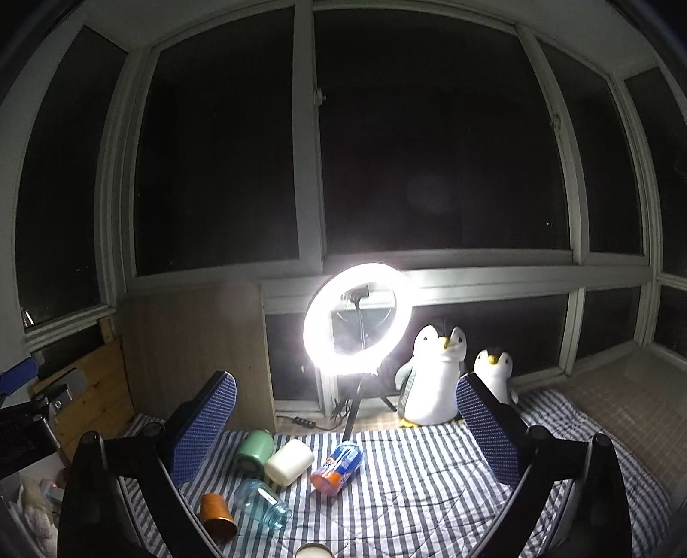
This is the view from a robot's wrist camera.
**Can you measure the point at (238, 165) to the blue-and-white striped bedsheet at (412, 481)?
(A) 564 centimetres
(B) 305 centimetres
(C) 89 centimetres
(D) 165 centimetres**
(C) 89 centimetres

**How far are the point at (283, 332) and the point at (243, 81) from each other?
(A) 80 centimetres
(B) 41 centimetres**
(A) 80 centimetres

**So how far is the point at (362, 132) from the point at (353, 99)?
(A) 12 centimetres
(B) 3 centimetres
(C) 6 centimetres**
(A) 12 centimetres

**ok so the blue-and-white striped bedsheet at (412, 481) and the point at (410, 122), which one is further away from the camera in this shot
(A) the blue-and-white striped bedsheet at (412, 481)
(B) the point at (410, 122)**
(B) the point at (410, 122)

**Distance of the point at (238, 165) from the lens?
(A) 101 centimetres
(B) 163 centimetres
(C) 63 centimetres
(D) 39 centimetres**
(C) 63 centimetres

